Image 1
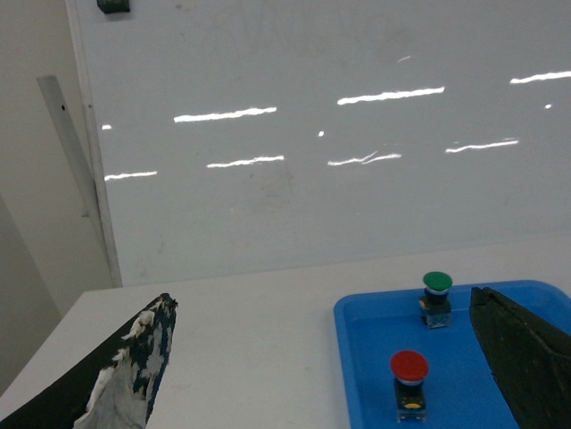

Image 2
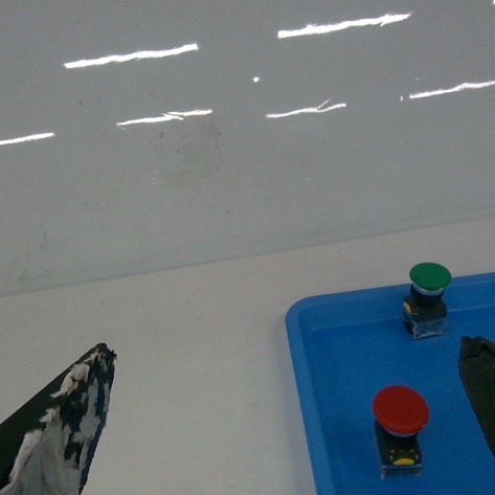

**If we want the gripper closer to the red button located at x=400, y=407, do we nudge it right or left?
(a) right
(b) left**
a

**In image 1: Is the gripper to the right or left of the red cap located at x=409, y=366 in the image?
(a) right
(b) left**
b

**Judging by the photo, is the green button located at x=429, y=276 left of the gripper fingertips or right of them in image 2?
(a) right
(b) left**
a

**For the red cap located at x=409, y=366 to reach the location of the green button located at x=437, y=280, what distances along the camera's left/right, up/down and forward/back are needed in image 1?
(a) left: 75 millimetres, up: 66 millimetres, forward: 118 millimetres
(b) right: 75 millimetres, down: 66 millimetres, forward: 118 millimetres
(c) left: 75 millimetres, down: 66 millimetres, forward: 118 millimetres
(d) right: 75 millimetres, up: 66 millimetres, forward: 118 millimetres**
d

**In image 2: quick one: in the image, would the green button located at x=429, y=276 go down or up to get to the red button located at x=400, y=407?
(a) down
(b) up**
a

